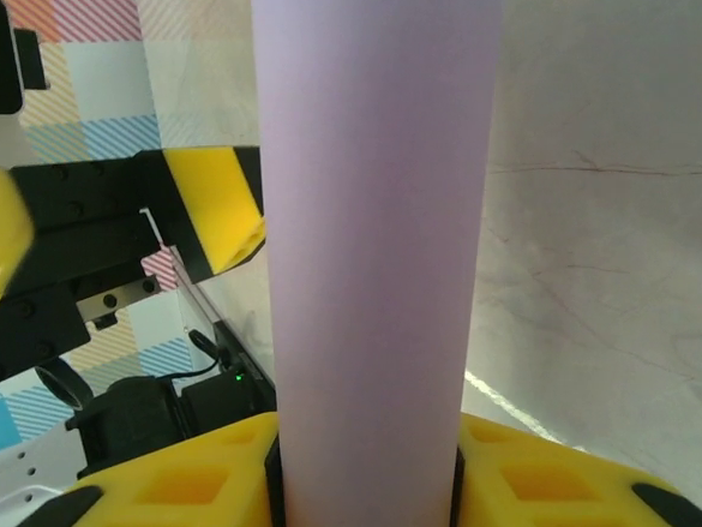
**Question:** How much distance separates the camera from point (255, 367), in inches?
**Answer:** Somewhere near 18.2 in.

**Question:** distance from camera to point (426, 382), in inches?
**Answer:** 2.5 in or so.

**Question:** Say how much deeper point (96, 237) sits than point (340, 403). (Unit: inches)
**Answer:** About 4.9 in further away.

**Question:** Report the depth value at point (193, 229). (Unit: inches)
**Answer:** Roughly 7.9 in.

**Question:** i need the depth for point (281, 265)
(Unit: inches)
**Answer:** 2.5 in, roughly.

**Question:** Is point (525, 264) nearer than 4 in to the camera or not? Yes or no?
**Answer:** no

